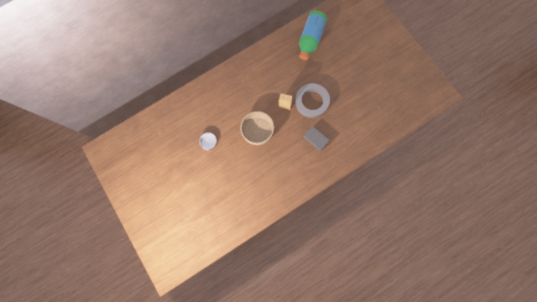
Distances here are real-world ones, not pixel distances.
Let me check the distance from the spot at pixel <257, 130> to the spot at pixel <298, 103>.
roughly 17 centimeters
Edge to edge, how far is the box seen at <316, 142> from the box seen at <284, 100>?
roughly 10 centimeters
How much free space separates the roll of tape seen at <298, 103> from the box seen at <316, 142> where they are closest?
roughly 4 centimeters
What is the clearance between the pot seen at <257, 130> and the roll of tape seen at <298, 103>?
roughly 10 centimeters
